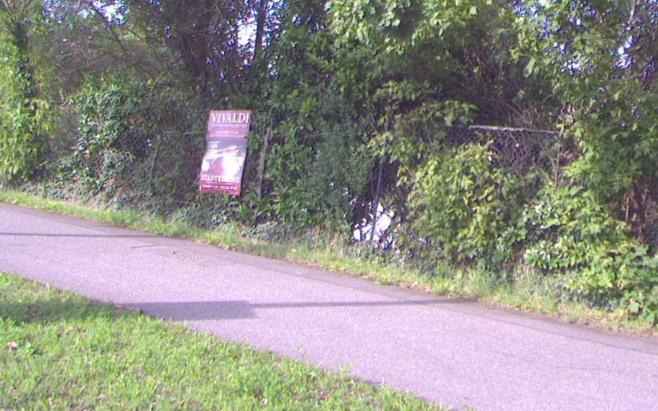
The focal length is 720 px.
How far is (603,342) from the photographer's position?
20.1 ft

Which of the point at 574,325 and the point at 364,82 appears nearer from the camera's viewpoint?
the point at 574,325

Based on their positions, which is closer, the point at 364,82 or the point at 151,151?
the point at 364,82

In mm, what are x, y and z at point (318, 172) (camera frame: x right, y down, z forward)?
(-130, -417, 9465)

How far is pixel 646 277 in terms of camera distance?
22.1 feet

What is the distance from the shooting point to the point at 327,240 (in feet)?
30.6

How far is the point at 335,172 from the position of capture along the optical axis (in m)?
9.27

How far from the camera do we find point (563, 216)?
745 cm

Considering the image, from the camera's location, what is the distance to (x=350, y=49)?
938 cm

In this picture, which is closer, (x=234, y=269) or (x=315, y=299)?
(x=315, y=299)

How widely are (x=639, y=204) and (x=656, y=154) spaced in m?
1.14

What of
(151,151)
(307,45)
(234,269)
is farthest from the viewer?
(151,151)

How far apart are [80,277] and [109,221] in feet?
13.8

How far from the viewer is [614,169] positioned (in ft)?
22.7

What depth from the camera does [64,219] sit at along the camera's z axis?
37.0 ft

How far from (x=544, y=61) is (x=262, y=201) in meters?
4.44

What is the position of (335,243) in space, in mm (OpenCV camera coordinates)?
(99, 463, 9220)

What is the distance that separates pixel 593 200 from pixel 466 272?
1689 mm

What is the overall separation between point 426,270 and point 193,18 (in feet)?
17.5

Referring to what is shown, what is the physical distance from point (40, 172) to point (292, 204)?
234 inches

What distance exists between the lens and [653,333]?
647cm

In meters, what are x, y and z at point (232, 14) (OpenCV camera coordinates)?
(-1.48, -2.88, 11.33)

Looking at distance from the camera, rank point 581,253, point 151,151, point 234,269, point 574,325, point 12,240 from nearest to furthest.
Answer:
point 574,325 < point 581,253 < point 234,269 < point 12,240 < point 151,151
